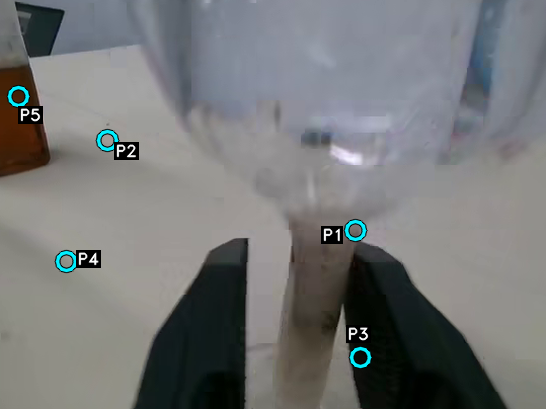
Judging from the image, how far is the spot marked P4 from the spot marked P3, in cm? approx. 16.8 centimetres
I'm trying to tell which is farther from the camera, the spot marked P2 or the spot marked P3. the spot marked P2
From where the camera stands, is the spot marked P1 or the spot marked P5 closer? the spot marked P1
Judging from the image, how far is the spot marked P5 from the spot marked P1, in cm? approx. 27.6 centimetres
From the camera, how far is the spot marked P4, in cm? approx. 19.5 centimetres
